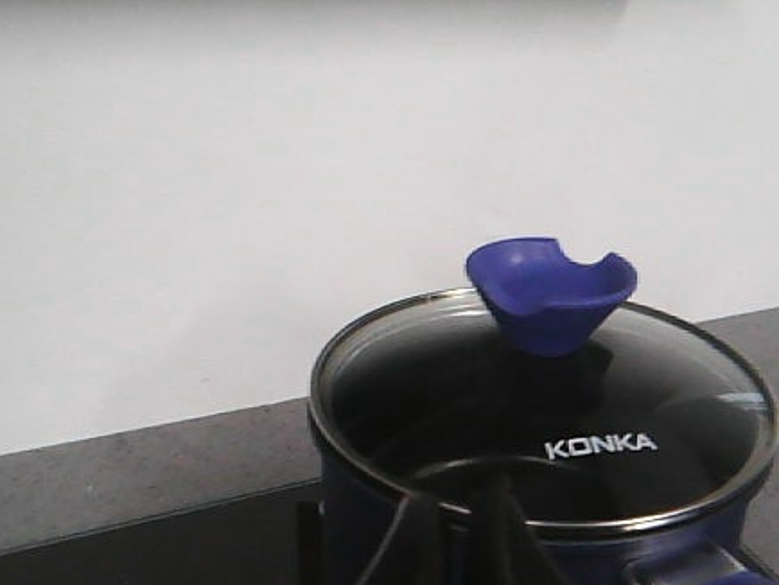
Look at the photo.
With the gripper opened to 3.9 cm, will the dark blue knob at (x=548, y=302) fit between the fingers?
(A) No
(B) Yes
A
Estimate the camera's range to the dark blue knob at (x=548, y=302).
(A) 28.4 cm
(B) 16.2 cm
A
